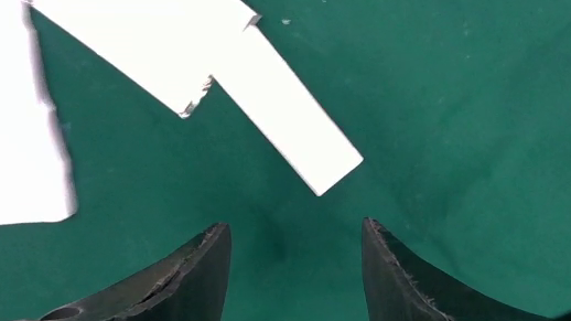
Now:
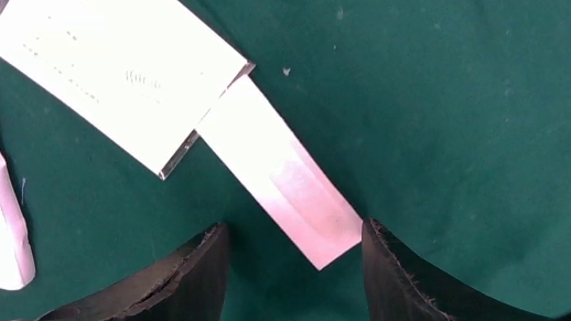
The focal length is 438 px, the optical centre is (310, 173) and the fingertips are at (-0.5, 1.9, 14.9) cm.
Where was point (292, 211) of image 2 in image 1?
[295, 143]
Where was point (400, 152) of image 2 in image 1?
[382, 88]
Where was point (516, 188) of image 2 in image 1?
[480, 114]
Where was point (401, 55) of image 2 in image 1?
[378, 6]
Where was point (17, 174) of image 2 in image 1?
[63, 118]
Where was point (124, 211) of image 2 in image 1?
[151, 149]
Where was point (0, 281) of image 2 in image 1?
[44, 216]
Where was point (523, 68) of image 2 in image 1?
[477, 13]
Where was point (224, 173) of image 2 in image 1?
[236, 111]
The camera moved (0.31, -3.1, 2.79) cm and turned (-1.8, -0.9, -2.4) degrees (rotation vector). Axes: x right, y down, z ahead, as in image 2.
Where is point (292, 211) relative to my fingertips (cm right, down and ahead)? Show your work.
Same point in image 1: (295, 143)
Lens distortion: small
Corrected for the turn = (295, 143) rotated by (1.8, 0.9, 2.4) degrees = (303, 129)
Disparity in y = 129 - 211 = -82 px
Pixels from centre = 129 - 173 = -44 px
Depth = (focal length × move down - pixels from centre × move ahead) / disparity = (438 × (-3.1) - (-44) × 2.79) / (-82) = (-1357.8 - (-122.76)) / (-82) = -1235.04 / (-82) = 15.1 cm
Right of the camera = (x - centre x) × depth / focal length = (292 - 310) × 15.1 / 438 = -0.6 cm
Down from the camera = (y - centre y) × depth / focal length = (211 - 173) × 15.1 / 438 = 1.3 cm
Offset = (right, down, depth) - fingertips = (-0.6, 1.3, 15.1) - (-0.5, 1.9, 14.9) = (-0.1, -0.6, 0.2) cm
Is that point where the fingertips would close? maybe
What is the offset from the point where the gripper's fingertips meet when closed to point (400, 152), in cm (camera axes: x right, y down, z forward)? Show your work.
Same point in image 1: (382, 88)
Lens distortion: small
Corrected for the turn = (382, 88) rotated by (1.8, 0.9, 2.4) degrees = (393, 77)
Disparity in y = 77 - 152 = -75 px
Pixels from centre = 77 - 173 = -96 px
Depth = (focal length × move down - pixels from centre × move ahead) / disparity = (438 × (-3.1) - (-96) × 2.79) / (-75) = (-1357.8 - (-267.84)) / (-75) = -1089.96 / (-75) = 14.5 cm
Right of the camera = (x - centre x) × depth / focal length = (400 - 310) × 14.5 / 438 = 3.0 cm
Down from the camera = (y - centre y) × depth / focal length = (152 - 173) × 14.5 / 438 = -0.7 cm
Offset = (right, down, depth) - fingertips = (3.0, -0.7, 14.5) - (-0.5, 1.9, 14.9) = (3.5, -2.6, -0.4) cm
Is that point where the fingertips would close? no
